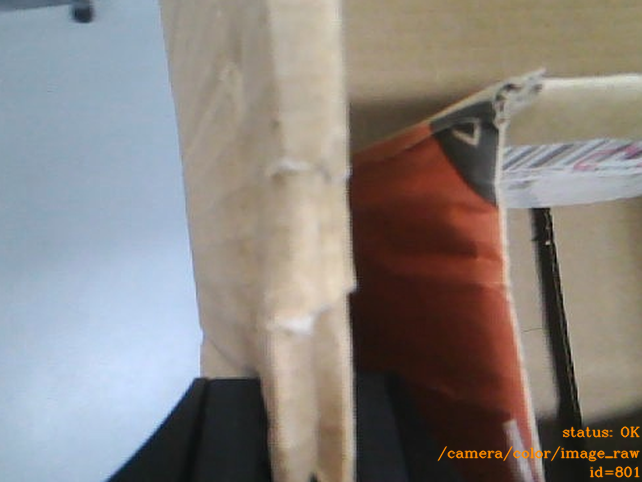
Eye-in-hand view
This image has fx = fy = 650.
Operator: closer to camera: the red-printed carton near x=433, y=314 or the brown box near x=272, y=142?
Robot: The brown box
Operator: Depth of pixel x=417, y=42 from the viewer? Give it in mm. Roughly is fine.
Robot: 285 millimetres
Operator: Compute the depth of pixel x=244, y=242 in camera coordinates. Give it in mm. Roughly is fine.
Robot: 115 millimetres
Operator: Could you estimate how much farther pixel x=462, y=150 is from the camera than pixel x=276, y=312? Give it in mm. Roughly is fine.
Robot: 43 millimetres
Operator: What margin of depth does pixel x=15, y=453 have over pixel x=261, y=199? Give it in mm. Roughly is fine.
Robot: 1013 millimetres
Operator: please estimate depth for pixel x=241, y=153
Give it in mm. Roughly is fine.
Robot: 112 millimetres
